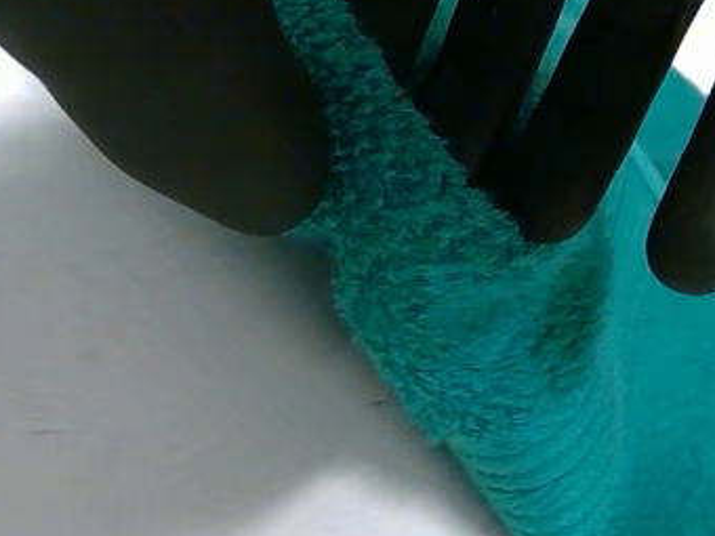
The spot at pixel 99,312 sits 141 millimeters from the camera.
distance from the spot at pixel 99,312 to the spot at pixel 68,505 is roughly 31 millimeters
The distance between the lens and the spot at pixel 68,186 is 147 millimeters.
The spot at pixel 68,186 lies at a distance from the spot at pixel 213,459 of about 53 millimeters.
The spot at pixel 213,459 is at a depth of 140 millimeters.
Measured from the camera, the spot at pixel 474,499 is 164 millimeters away.
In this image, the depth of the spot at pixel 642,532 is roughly 166 millimeters.
